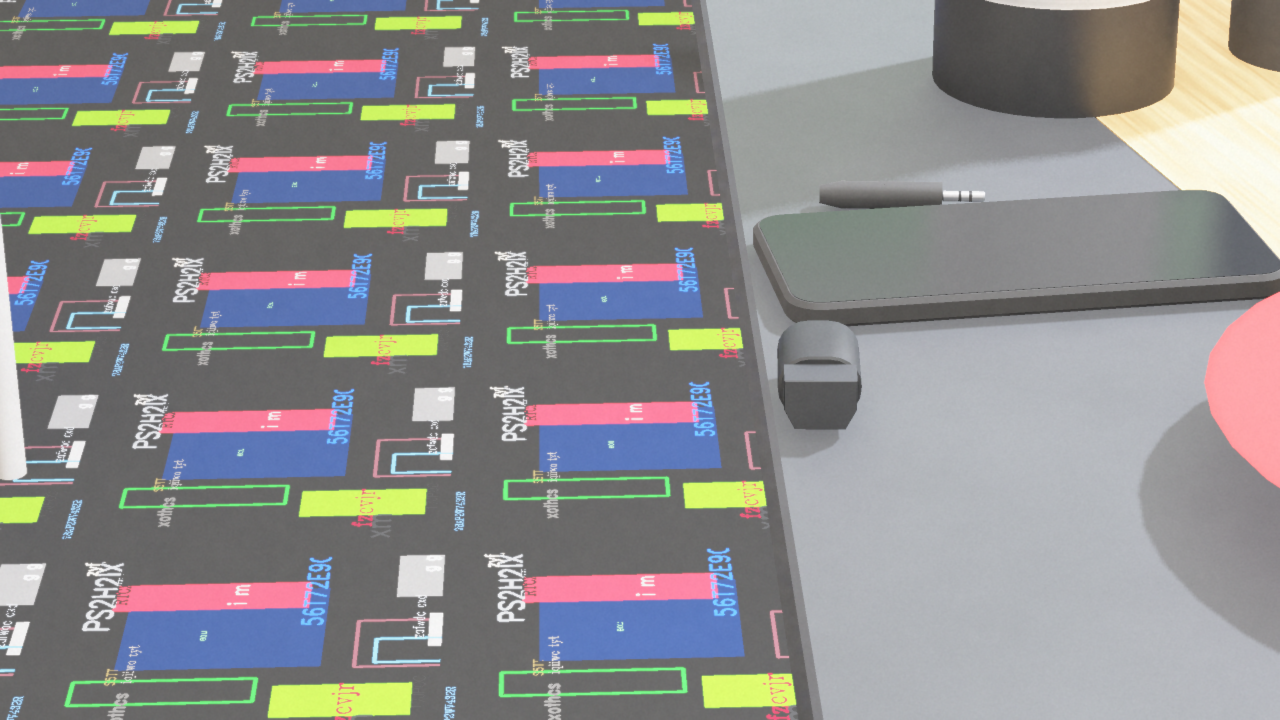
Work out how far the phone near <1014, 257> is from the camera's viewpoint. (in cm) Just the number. 93.7
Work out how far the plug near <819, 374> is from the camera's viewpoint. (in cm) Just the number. 84.1
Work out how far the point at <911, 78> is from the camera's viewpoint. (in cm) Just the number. 111.6
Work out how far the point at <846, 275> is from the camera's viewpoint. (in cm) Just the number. 92.5
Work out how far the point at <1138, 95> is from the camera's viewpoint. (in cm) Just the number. 108.0
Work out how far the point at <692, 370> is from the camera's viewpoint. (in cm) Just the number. 299.9
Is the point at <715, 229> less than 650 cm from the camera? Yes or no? yes
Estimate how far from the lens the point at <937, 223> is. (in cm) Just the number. 96.3
